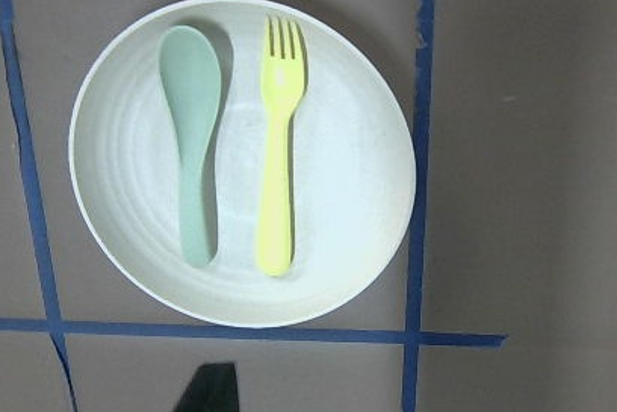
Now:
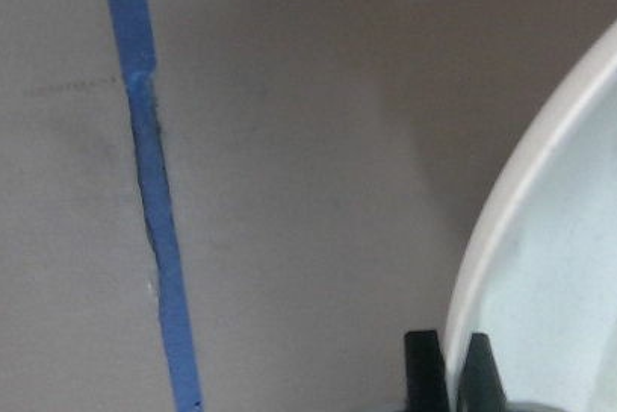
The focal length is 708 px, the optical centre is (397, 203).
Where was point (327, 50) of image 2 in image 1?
[100, 17]
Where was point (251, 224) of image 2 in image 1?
[66, 116]
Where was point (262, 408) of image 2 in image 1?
[81, 246]
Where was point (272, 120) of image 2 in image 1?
[74, 54]
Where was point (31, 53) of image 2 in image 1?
out of view
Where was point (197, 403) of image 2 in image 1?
[43, 234]
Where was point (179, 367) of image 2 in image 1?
[31, 205]
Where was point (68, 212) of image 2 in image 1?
out of view
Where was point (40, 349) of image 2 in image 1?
out of view
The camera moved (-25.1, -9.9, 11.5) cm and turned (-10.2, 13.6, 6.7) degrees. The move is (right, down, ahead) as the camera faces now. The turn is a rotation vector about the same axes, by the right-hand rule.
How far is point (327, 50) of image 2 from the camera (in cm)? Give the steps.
In image 1: (100, 17)
Lens distortion: small
With the camera's turn undone = (100, 17) rotated by (10.2, -13.6, -6.7) degrees = (-189, -111)
Shift in x = -189 − 327 = -516 px
Pixels from centre = -189 − 397 = -586 px
Depth = (focal length × move right − pixels from centre × move ahead) ÷ shift = (708 × (-25.1) − (-586) × 11.5) ÷ (-516) = (-17770.8 − (-6739)) ÷ (-516) = -11031.8 ÷ (-516) = 21.4 cm
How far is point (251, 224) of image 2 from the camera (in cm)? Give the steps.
In image 1: (66, 116)
Lens distortion: small
With the camera's turn undone = (66, 116) rotated by (10.2, -13.6, -6.7) degrees = (-206, 17)
Shift in x = -206 − 251 = -457 px
Pixels from centre = -206 − 397 = -603 px
Depth = (focal length × move right − pixels from centre × move ahead) ÷ shift = (708 × (-25.1) − (-603) × 11.5) ÷ (-457) = (-17770.8 − (-6934.5)) ÷ (-457) = -10836.3 ÷ (-457) = 23.7 cm
